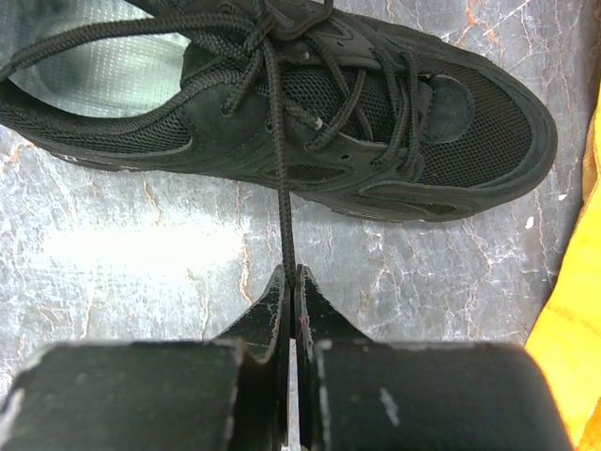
1. How far does point (360,238) lie from the point of view of this shot, in inches?
9
2. How far does point (150,206) lie from the point of view of this shot, in inches?
9
3. How far does point (339,290) lie from the point of view of this shot, in inches?
9
